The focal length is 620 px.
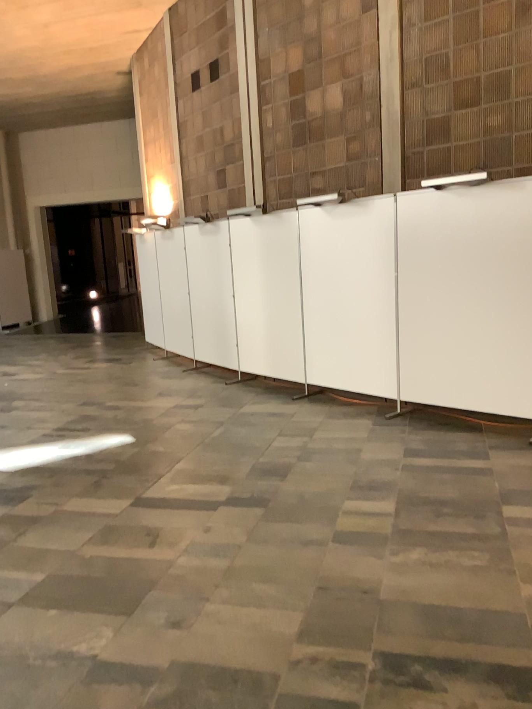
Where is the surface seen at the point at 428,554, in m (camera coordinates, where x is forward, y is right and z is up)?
(3.11, 0.81, -1.00)

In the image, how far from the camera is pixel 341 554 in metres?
3.17

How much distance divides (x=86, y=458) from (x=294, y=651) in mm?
2921

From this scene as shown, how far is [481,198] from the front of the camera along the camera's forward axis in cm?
484

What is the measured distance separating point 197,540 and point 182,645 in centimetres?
93

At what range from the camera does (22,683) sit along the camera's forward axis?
7.68 ft

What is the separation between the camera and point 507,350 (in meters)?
4.90

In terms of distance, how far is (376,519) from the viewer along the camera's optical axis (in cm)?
353

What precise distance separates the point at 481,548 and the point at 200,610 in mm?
1437

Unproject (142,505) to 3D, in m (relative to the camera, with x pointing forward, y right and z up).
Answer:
(3.95, -0.79, -0.96)

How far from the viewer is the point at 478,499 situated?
3.71m

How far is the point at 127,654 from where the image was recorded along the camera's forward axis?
2473 mm

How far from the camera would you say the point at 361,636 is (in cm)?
248

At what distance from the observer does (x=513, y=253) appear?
473 centimetres

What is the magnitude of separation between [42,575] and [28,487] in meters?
1.33

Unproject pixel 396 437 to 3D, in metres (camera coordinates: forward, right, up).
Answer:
(4.93, 1.04, -0.66)

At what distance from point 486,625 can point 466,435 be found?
2.52 m

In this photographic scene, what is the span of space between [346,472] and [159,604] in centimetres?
182
